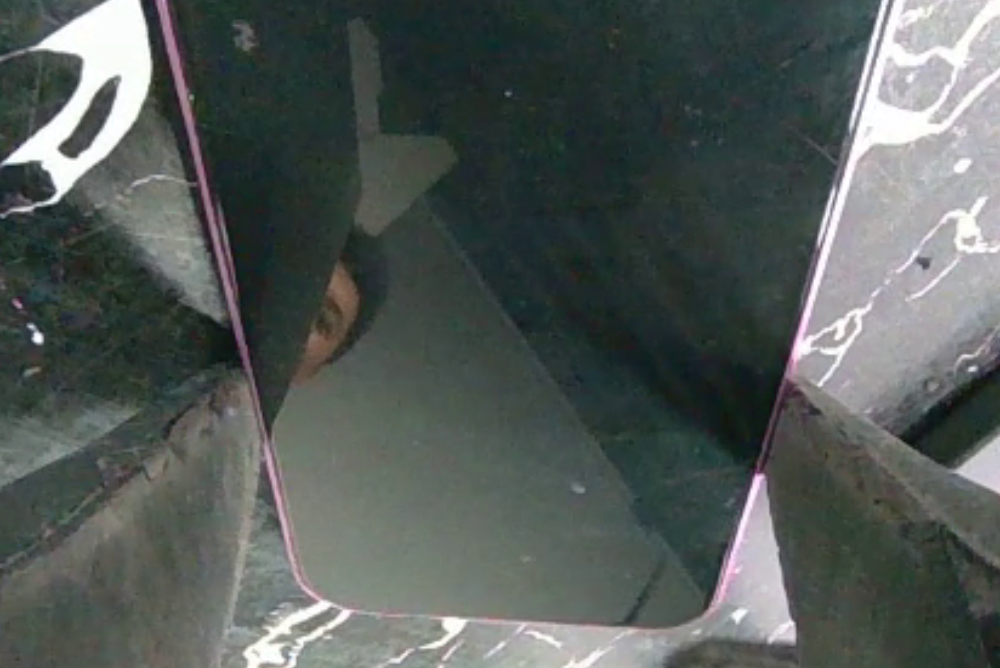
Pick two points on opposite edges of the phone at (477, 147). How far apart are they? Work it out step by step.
Actual span ~ 7.1 cm
Endpoints: (193, 146), (846, 150)
Apparent span = sqrt((846 - 193)**2 + (150 - 146)**2) = 653 px
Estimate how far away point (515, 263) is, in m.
0.126
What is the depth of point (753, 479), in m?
0.153
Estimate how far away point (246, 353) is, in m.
0.138
